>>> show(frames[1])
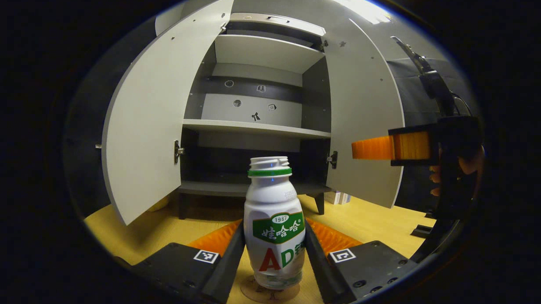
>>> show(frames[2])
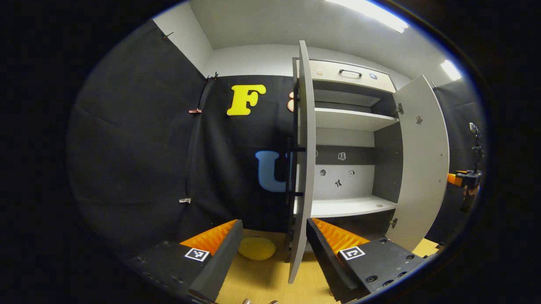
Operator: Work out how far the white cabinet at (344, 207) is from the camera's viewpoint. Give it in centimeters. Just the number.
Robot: 52
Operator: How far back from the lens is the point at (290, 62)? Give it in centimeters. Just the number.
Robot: 109
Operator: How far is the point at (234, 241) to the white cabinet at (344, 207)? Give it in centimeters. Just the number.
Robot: 59
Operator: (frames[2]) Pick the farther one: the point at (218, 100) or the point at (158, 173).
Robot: point at (218, 100)
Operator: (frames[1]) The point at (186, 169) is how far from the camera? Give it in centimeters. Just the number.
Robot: 42
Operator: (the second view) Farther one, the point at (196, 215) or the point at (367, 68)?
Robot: point at (196, 215)
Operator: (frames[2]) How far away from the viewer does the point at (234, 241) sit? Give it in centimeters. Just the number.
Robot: 11
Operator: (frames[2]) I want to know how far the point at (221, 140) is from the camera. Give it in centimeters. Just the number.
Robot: 94
